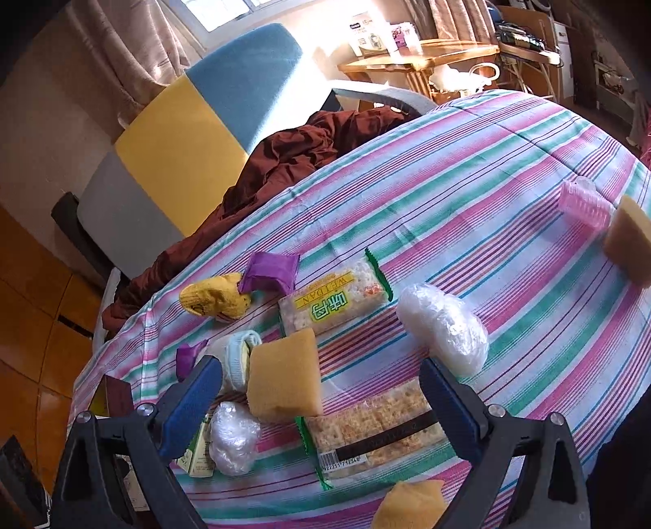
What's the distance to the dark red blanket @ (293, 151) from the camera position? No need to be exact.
0.49 meters
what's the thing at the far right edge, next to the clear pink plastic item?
a tan, sponge-like block
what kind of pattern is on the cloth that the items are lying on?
it has colourful stripes, mostly pink, purple, white and green.
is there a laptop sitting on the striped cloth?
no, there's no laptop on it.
